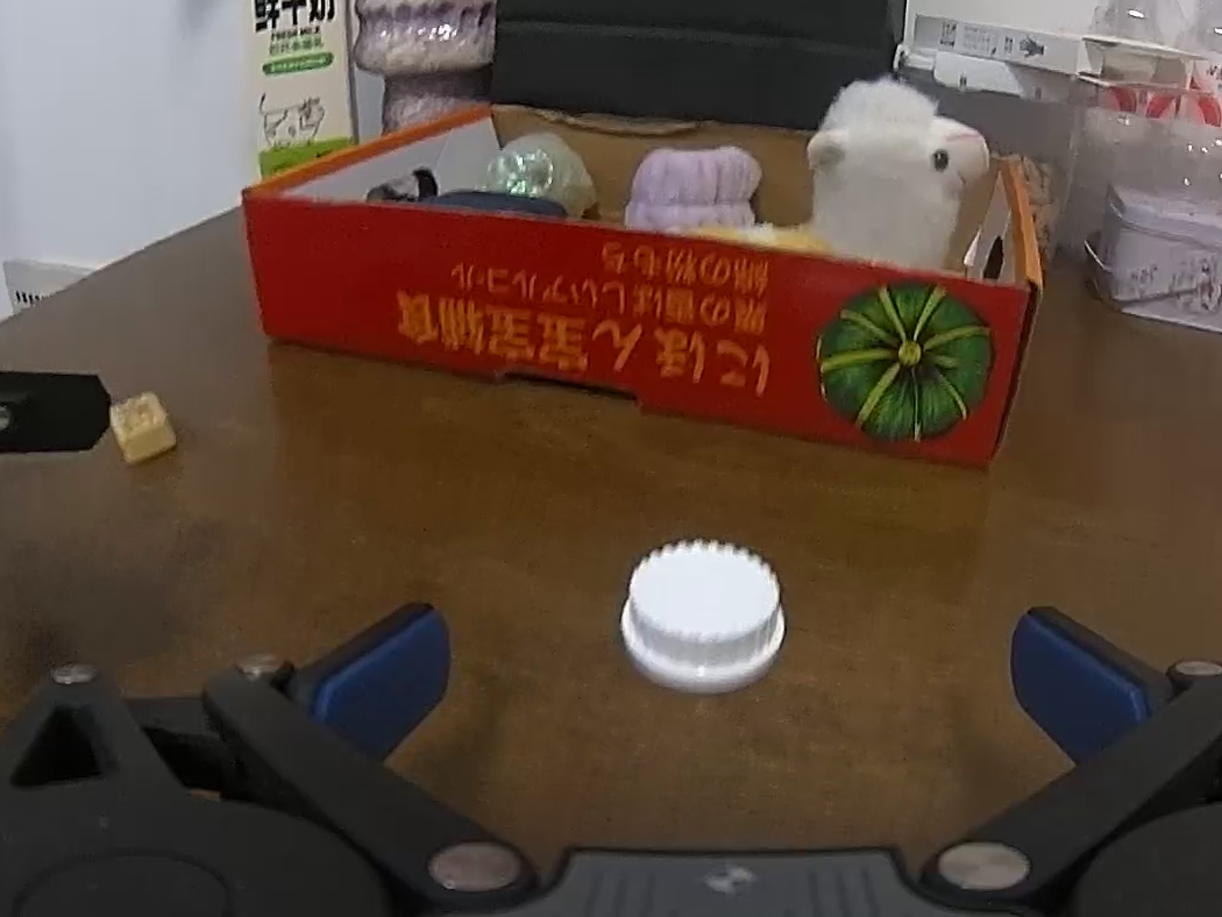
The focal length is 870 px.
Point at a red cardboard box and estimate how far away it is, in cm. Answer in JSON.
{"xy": [639, 338], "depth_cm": 30.5}
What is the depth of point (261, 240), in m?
0.331
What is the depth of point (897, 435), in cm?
29.7
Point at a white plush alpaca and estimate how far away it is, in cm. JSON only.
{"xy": [889, 182], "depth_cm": 29.3}
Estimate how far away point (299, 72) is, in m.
0.504
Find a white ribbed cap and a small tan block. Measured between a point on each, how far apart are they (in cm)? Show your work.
White ribbed cap: pixel (703, 612), depth ≈ 20.1 cm
Small tan block: pixel (143, 429), depth ≈ 26.4 cm
Difference across the image ≈ 21.3 cm
Depth difference = 26.4 - 20.1 = 6.3 cm
Total distance = √(difference across the image² + depth difference²) = √(21.3² + 6.3²) = 22.2 cm
